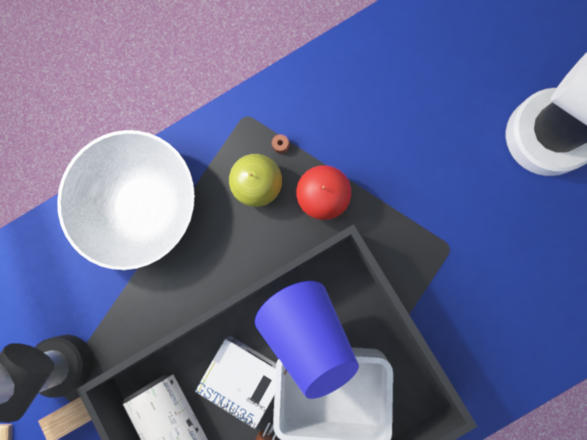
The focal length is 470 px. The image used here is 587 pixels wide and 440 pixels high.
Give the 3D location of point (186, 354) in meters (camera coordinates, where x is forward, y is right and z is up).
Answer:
(0.616, -0.141, -0.178)

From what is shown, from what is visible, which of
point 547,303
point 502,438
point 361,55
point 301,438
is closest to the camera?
point 301,438

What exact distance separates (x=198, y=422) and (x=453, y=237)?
402 mm

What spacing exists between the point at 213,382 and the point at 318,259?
0.202 metres

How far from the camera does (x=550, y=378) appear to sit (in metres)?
0.582

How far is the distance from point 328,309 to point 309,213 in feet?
0.437

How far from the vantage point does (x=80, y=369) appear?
59.5 centimetres

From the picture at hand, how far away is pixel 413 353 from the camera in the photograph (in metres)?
0.594

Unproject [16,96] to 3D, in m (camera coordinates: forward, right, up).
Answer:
(1.635, -0.970, 0.433)

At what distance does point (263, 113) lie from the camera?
0.647 meters

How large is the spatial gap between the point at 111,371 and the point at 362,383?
30.7cm

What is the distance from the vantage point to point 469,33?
0.637 meters

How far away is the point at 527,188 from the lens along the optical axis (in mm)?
609

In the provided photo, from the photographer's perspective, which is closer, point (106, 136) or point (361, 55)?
point (106, 136)

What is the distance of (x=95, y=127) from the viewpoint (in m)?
1.600

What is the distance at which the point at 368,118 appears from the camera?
63.5 centimetres

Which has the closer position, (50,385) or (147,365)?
(50,385)
